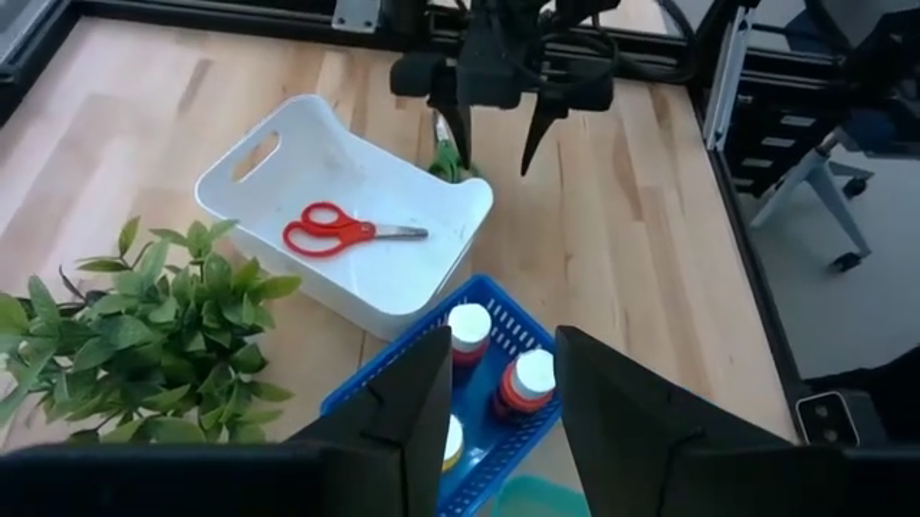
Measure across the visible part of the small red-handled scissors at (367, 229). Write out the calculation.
Physical size ≈ 12.1 cm
Edges: (285, 229), (424, 229)
Size in the image = 424 - 285 = 139 px
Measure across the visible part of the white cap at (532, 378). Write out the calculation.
Physical size ≈ 2.8 cm
Edges: (530, 351), (535, 398)
Size in the image = √((535 - 530)² + (398 - 351)²) = 47 px
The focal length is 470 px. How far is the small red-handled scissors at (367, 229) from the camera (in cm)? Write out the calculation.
Distance from the camera = focal length · physical size / size in the image = 470 · 12.1 / 139 = 40.9 cm
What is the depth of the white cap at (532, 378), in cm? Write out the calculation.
Distance from the camera = focal length · physical size / size in the image = 470 · 2.8 / 47 = 28.0 cm
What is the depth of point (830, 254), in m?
1.566
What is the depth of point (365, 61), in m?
0.541
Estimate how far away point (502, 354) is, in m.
0.383
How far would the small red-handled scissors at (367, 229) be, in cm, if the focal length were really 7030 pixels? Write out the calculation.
Distance from the camera = focal length · physical size / size in the image = 7030 · 12.1 / 139 = 612.0 cm
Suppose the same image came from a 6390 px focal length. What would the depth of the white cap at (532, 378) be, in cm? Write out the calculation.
Distance from the camera = focal length · physical size / size in the image = 6390 · 2.8 / 47 = 380.7 cm
